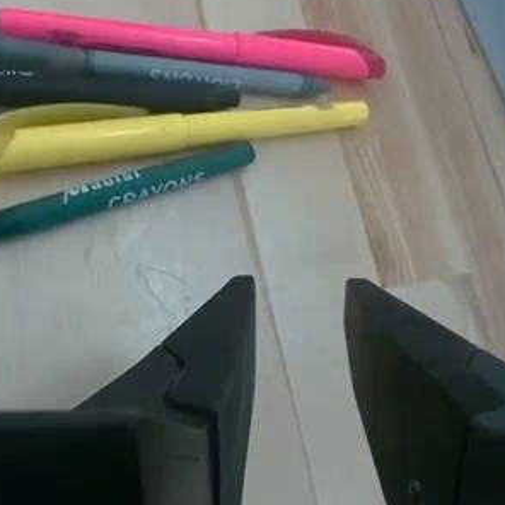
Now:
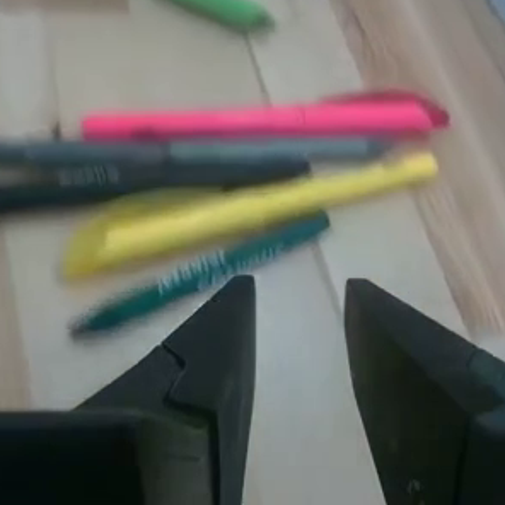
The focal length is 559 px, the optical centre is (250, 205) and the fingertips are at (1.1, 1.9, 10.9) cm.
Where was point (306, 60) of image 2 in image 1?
out of view
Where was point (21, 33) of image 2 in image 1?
out of view
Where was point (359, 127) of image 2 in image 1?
[295, 65]
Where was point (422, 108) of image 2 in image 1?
[360, 56]
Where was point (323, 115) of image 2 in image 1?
[259, 47]
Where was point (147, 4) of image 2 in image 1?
out of view
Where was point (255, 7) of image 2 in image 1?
out of view
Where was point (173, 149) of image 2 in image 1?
[95, 57]
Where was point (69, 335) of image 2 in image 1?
out of view
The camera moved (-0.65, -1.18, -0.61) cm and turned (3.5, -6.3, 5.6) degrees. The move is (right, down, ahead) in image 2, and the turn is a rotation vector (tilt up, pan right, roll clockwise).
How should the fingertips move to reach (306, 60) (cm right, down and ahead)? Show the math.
Match in image 1: out of view, so can't triangulate
Depth ≈ 22.0 cm
Right of the camera = (x - centre x) · depth / focal length = (306 - 250) · 22.0 / 559 = 2.2 cm
Down from the camera = (y - centre y) · depth / focal length = (60 - 205) · 22.0 / 559 = -5.7 cm
From the fingertips = (right, down, depth) - fingertips = (2.2, -5.7, 22.0) - (1.1, 1.9, 10.9) = (1.1, -7.6, 11.1) cm
Between the fingers? no
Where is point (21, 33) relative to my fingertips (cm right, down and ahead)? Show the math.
Match in image 1: out of view, so can't triangulate
Depth ≈ 18.8 cm
Right of the camera = (x - centre x) · depth / focal length = (21 - 250) · 18.8 / 559 = -7.7 cm
Down from the camera = (y - centre y) · depth / focal length = (33 - 205) · 18.8 / 559 = -5.8 cm
From the fingertips = (right, down, depth) - fingertips = (-7.7, -5.8, 18.8) - (1.1, 1.9, 10.9) = (-8.8, -7.7, 7.9) cm
Between the fingers? no
